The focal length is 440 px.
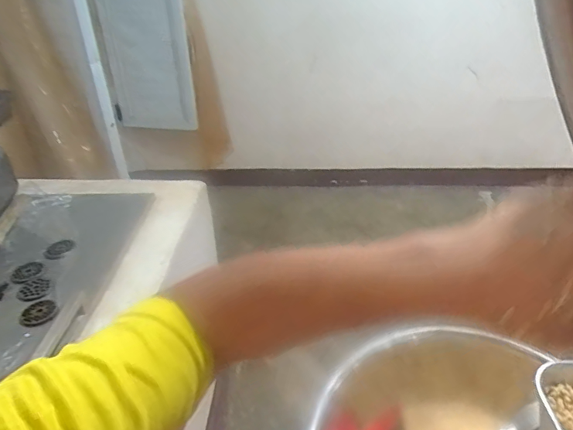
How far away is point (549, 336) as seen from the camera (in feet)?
0.74

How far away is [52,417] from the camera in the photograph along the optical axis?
0.778 ft

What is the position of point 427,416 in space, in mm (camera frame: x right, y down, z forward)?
(270, 385, 825)

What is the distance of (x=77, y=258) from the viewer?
1.06 meters

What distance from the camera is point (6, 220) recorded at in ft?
3.82

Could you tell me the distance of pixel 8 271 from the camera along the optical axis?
40.11 inches

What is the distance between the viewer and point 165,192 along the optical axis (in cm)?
133.7

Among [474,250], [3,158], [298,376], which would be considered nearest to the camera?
[474,250]

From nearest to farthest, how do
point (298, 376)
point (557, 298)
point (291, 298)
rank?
point (557, 298), point (291, 298), point (298, 376)

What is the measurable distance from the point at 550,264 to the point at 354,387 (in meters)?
0.76

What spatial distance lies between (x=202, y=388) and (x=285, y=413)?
1.33 m

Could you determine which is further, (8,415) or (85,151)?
(85,151)

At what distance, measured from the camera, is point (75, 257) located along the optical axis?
106.5 cm

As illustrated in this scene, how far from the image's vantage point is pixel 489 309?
0.25 metres

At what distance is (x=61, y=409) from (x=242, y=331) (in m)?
0.13

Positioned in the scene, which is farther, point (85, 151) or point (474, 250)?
point (85, 151)

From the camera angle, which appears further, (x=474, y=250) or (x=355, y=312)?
(x=355, y=312)

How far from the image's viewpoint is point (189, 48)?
7.537 feet

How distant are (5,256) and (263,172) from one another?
189.7 centimetres

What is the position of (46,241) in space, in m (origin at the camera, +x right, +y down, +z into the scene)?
(-0.586, 0.065, 1.099)

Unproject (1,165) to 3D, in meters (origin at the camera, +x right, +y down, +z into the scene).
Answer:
(-0.751, -0.132, 1.193)

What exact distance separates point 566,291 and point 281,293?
17.5cm

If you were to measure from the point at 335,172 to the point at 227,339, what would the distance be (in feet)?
8.27
